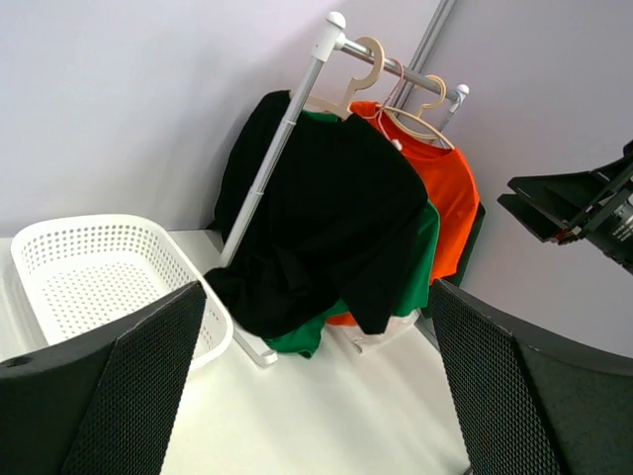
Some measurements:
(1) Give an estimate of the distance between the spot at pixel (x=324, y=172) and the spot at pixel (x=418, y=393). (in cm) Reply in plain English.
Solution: Roughly 48 cm.
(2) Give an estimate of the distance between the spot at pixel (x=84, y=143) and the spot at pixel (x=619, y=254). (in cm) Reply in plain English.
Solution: Roughly 81 cm.
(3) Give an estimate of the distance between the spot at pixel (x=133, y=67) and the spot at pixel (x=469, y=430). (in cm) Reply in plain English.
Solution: Roughly 72 cm.
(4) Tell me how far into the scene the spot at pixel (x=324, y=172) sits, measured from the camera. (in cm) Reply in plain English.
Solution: 69 cm, roughly.
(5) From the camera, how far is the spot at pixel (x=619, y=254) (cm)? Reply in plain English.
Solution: Roughly 44 cm.
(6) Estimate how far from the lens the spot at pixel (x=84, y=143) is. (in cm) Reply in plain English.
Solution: 67 cm or so.
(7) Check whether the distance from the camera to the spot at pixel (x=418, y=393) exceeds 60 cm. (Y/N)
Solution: Y.
